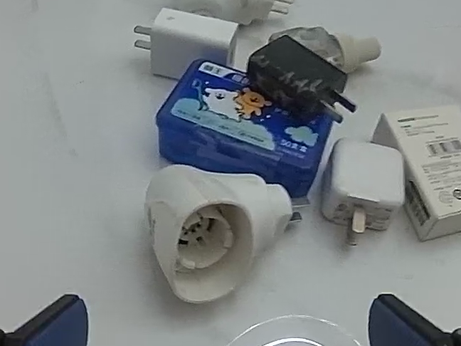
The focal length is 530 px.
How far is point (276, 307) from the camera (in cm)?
25.7
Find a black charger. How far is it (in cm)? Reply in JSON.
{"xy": [297, 81], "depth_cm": 27.4}
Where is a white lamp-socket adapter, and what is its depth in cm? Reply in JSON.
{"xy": [211, 227], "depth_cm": 24.4}
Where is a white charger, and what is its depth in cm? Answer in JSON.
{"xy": [186, 38], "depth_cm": 31.1}
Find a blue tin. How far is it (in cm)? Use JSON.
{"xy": [243, 134], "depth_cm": 27.7}
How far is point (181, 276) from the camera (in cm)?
23.9
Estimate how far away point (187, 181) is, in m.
0.233
